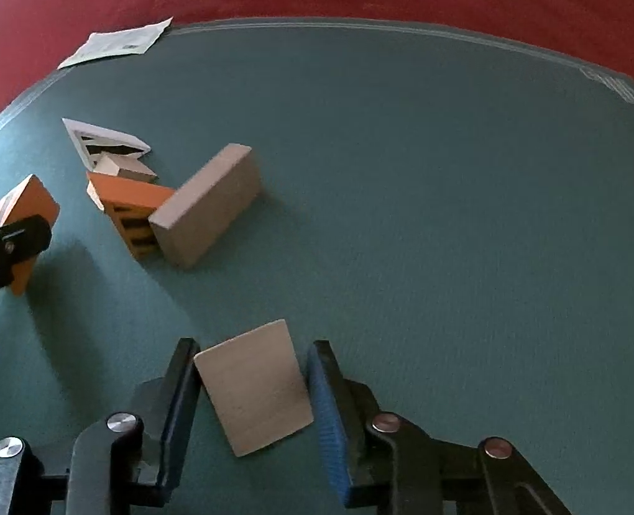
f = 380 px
Q1. Let me know the depth of point (337,88).
A1. approx. 269 millimeters

Q2. How far away does point (313,312) sit from the point where this was shot?
A2. approx. 147 millimeters

Q3. Find which of point (168,200) and point (35,122) lies farther from the camera.
A3. point (35,122)

Q4. Is point (409,107) nearer than 300 millimeters to the camera or not?
A4. yes

Q5. Distance of point (73,395) relative to point (168,200)?
A5. approx. 90 millimeters

